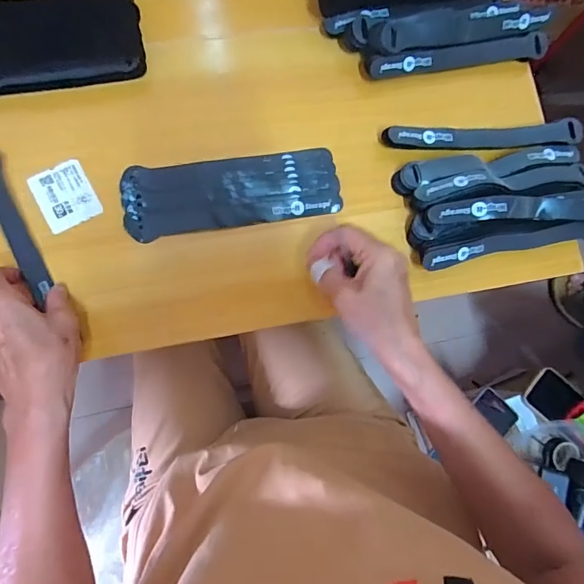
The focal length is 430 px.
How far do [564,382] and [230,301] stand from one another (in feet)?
2.086

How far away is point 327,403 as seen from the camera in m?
0.480

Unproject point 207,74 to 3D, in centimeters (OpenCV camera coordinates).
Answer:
(-8.5, -21.9, 43.9)

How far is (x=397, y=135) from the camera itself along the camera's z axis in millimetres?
422

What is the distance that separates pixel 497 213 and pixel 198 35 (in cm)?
34.5

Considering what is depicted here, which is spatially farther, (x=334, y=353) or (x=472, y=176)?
(x=334, y=353)

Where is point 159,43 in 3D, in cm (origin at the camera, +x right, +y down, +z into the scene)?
(-13.4, -25.1, 43.9)

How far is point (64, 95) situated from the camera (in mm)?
423

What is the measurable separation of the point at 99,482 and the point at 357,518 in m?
0.630

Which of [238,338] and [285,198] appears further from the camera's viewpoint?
[238,338]

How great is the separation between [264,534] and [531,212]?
1.177ft

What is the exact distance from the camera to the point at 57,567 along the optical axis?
290mm

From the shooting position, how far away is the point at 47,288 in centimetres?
38.0

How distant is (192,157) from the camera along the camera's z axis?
416mm

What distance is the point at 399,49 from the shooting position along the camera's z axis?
0.427 metres

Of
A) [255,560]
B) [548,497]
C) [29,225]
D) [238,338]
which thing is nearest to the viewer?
[255,560]

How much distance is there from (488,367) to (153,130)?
0.838 metres

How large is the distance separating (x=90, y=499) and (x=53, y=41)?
2.206 feet

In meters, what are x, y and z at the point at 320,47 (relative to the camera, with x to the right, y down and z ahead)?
(0.029, -0.256, 0.455)

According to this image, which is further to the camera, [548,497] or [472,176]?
[472,176]

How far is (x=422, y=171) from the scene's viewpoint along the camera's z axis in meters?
0.418

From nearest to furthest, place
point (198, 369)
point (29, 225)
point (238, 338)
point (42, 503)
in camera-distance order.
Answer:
point (42, 503)
point (29, 225)
point (198, 369)
point (238, 338)

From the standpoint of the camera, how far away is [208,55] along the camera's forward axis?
1.452 feet
